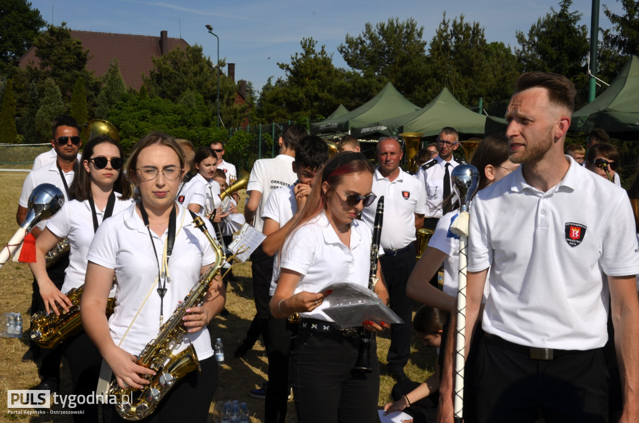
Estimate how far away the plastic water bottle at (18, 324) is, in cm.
602.7
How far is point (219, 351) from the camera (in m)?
6.484
